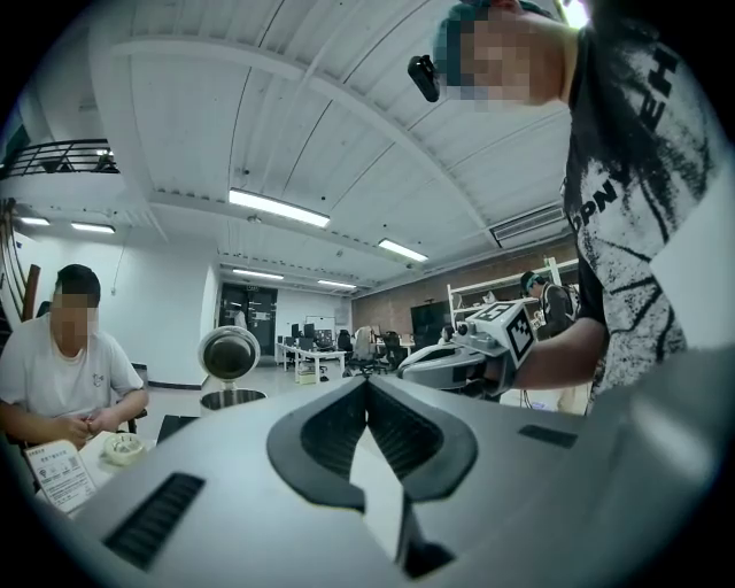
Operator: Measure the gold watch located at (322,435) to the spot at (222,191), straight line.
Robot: I can't see the gold watch here.
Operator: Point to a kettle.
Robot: (229,396)
